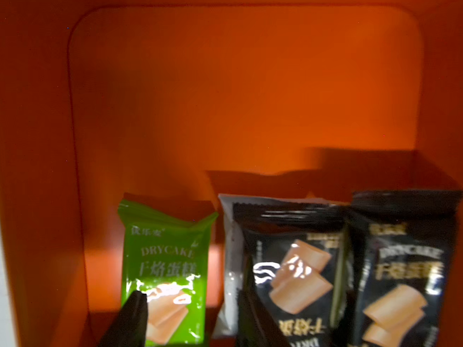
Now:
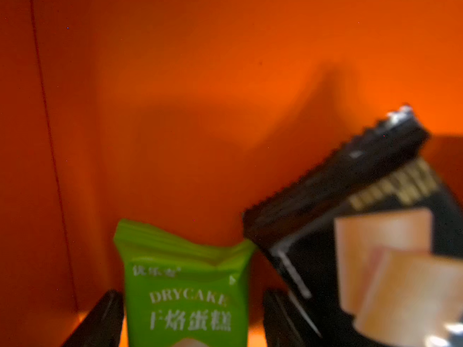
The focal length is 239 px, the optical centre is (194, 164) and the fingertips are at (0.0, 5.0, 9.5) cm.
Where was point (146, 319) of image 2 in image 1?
[137, 268]
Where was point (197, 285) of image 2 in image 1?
[174, 243]
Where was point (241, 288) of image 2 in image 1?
[204, 245]
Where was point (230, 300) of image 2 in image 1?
[196, 254]
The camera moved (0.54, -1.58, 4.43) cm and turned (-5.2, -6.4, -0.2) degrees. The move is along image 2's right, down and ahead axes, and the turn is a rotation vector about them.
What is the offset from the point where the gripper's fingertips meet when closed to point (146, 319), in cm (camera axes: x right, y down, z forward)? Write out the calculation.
Same point in image 1: (137, 268)
Lens distortion: small
With the camera's turn undone = (137, 268) rotated by (5.2, 6.4, 0.2) degrees = (166, 241)
Disparity in y = 241 - 319 = -78 px
Pixels from centre = 241 - 164 = 77 px
Depth = (focal length * move down - pixels from centre * move ahead) / disparity = (239 * (-1.58) - 77 * 4.43) / (-78) = (-377.62 - 341.11) / (-78) = -718.73 / (-78) = 9.2 cm
Right of the camera ≈ -1.9 cm
Down from the camera ≈ 5.6 cm
Offset = (right, down, depth) - fingertips = (-1.9, 5.6, 9.2) - (0.0, 5.0, 9.5) = (-1.9, 0.6, -0.3) cm
Between the fingers? yes
